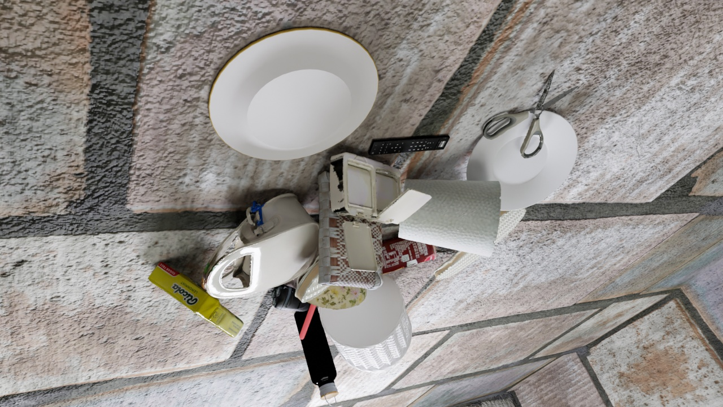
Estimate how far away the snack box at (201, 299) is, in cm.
94.4
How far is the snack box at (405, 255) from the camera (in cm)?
108.7
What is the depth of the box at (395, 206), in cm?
79.6
